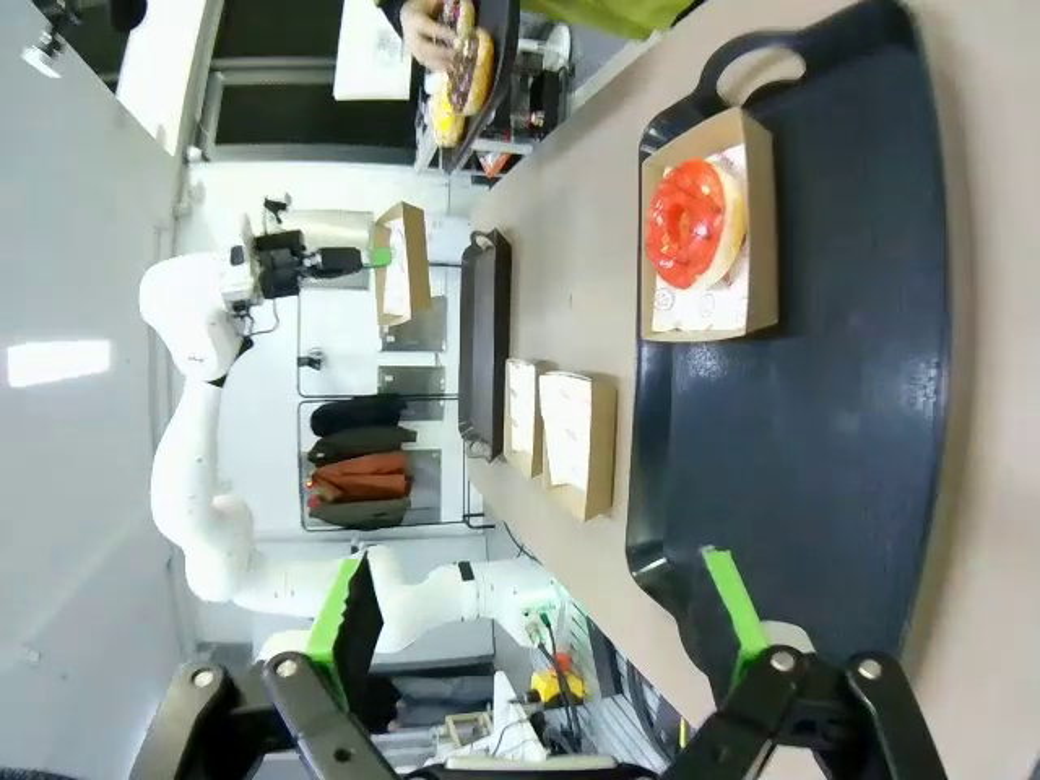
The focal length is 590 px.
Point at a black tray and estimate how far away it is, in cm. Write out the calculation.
Position in the image: (478, 275)
Edges: (481, 455), (487, 234)
Size in pixels = sqrt((487 - 481)^2 + (455 - 234)^2) = 221 px
Real size: about 40.7 cm
Distance from the camera = focal length * real size / size in pixels = 590 * 40.7 / 221 = 108.7 cm
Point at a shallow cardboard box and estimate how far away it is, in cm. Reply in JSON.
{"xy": [732, 129], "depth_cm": 32.9}
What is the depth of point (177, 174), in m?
3.566
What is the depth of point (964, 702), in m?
0.200
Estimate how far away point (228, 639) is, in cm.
411.6
